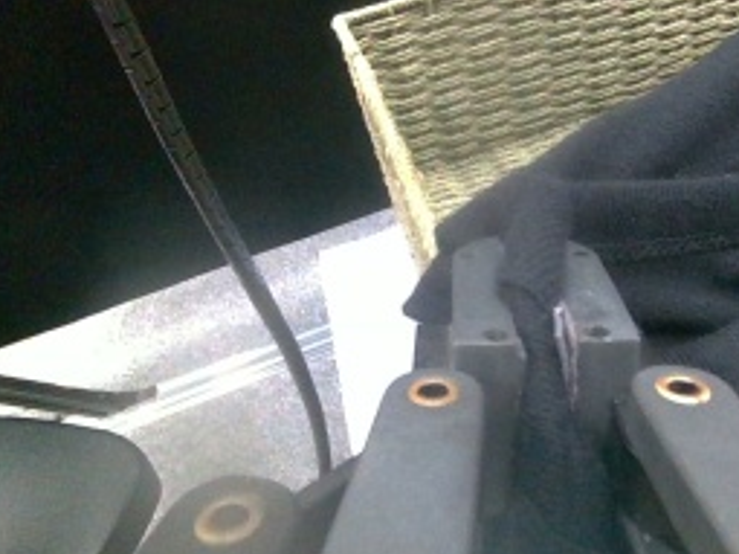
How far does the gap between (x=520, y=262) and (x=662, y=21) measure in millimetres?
373

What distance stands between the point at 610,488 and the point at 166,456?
4.222 feet

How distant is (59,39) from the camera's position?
1070mm

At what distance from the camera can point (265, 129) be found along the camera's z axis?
1220 mm

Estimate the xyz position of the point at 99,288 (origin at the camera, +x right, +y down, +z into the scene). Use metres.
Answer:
(-0.550, 0.022, 1.401)

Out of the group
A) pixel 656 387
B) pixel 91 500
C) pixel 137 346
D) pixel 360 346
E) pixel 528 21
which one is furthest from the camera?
pixel 137 346

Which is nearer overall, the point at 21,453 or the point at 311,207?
the point at 21,453

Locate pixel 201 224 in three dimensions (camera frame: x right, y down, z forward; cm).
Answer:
(-33.8, -10.9, 135.5)

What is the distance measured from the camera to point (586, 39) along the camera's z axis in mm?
386

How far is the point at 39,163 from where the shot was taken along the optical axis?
47.19 inches

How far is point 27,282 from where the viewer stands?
1350 mm

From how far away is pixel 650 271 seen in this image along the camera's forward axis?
14.4 centimetres

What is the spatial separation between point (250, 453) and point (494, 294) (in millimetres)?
1169

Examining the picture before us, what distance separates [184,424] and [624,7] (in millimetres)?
1156

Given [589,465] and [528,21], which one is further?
[528,21]

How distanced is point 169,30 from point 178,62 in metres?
0.06

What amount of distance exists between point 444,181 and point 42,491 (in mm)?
270

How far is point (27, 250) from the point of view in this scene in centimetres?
130.4

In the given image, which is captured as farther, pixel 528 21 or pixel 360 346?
pixel 528 21

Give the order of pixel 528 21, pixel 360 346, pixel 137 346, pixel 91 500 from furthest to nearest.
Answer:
1. pixel 137 346
2. pixel 528 21
3. pixel 360 346
4. pixel 91 500

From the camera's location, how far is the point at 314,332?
1331mm

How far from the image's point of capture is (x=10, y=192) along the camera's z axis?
4.007 ft

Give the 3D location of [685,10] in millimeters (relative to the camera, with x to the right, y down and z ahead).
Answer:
(208, -177, 383)
